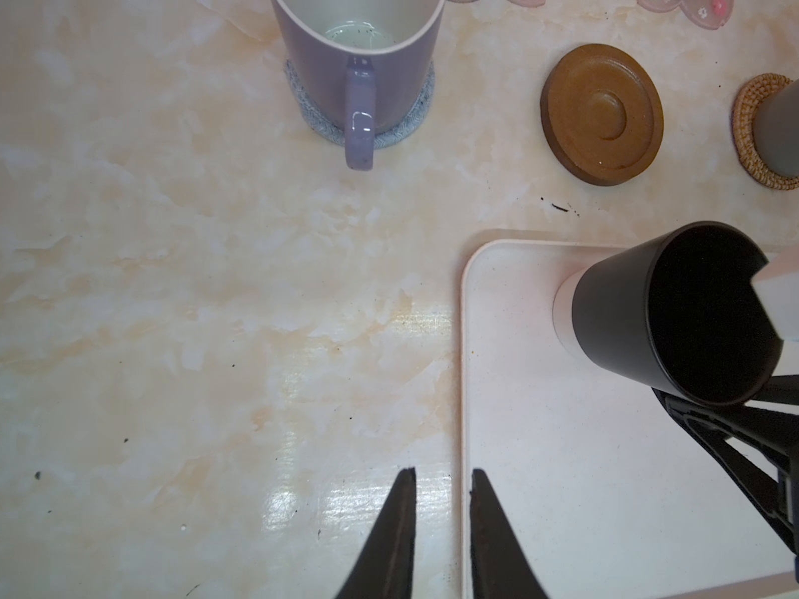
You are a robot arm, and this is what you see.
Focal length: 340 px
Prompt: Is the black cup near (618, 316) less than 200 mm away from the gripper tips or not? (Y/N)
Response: Y

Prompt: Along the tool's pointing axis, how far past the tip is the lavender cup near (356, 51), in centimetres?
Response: The lavender cup near (356, 51) is 12.9 cm ahead.

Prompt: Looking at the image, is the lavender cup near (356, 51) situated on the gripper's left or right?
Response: Going by the photo, left.

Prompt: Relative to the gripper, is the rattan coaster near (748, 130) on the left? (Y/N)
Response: N

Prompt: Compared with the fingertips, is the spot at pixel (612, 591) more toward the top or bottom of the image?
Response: The spot at pixel (612, 591) is nearer the bottom of the image than the fingertips.

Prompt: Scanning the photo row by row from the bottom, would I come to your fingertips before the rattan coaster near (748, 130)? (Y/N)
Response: Y.

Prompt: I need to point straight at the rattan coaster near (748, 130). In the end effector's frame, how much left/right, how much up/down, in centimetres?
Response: Move 29.3 cm right and 7.5 cm up.

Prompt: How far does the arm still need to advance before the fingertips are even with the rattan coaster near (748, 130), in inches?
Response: 11.1 in forward.

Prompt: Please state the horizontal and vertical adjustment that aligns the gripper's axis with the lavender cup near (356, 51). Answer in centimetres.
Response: Go 3.8 cm left and 11.2 cm up.

